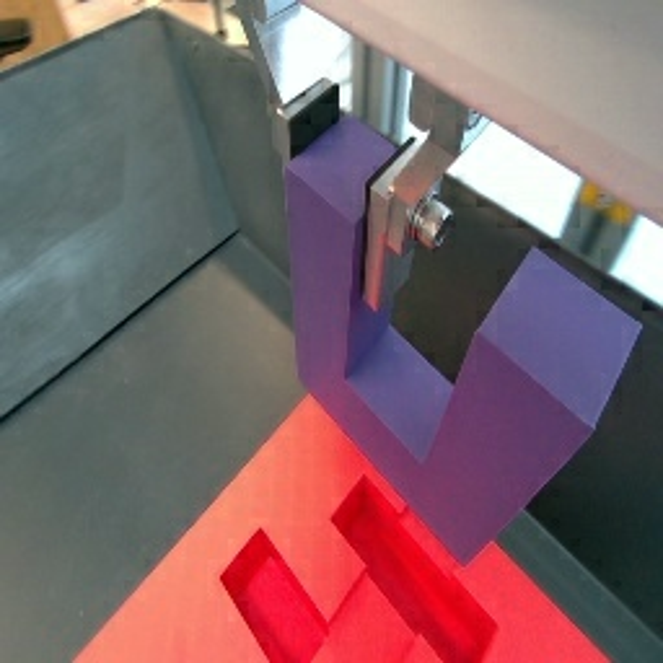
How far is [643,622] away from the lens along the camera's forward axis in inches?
10.78

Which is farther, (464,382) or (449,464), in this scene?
(449,464)

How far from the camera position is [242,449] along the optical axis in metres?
0.349

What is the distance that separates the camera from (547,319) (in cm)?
10.4

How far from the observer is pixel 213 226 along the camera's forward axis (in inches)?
18.57

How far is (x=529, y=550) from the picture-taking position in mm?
299

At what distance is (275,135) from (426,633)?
0.838 ft

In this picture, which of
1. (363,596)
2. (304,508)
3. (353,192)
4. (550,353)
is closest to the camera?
(550,353)

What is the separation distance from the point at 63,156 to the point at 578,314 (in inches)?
18.19

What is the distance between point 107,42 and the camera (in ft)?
1.399

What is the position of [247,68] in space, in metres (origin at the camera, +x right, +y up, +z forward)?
(-0.072, 0.185, 0.378)

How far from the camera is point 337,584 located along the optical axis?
245 mm

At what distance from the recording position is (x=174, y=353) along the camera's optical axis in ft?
1.321

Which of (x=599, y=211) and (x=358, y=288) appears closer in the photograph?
(x=358, y=288)

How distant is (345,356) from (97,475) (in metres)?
0.282

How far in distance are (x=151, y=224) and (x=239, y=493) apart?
0.890 ft

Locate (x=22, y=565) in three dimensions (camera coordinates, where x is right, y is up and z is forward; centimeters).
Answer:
(-23.2, -13.5, 30.8)

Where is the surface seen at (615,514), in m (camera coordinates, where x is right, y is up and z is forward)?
(0.195, -0.092, 0.268)

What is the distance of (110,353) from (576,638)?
41.6 centimetres

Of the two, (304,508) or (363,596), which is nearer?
(363,596)

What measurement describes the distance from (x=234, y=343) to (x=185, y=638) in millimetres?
214

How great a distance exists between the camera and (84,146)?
1.354 feet

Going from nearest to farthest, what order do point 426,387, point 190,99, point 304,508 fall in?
point 426,387 → point 304,508 → point 190,99
